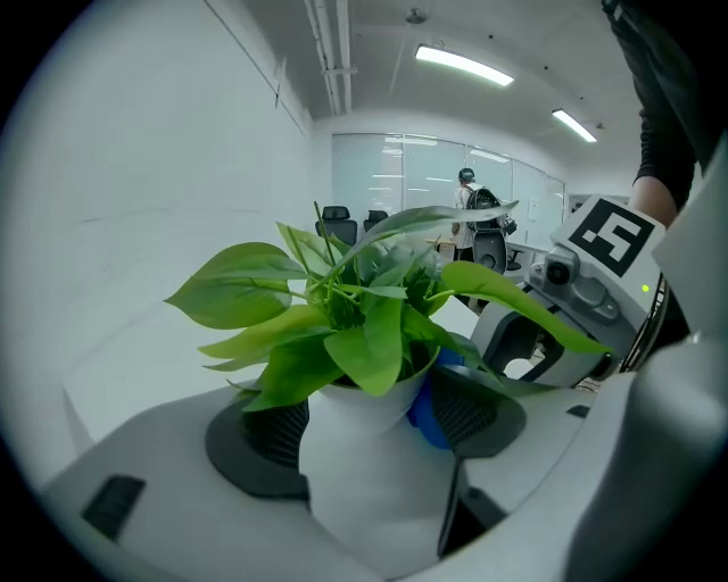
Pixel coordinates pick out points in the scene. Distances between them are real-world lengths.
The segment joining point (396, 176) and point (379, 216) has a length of 2.2 feet.
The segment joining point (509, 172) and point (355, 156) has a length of 8.7 feet.
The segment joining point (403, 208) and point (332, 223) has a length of 3.7 feet.
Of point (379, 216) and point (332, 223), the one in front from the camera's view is point (332, 223).
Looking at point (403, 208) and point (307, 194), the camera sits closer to point (307, 194).
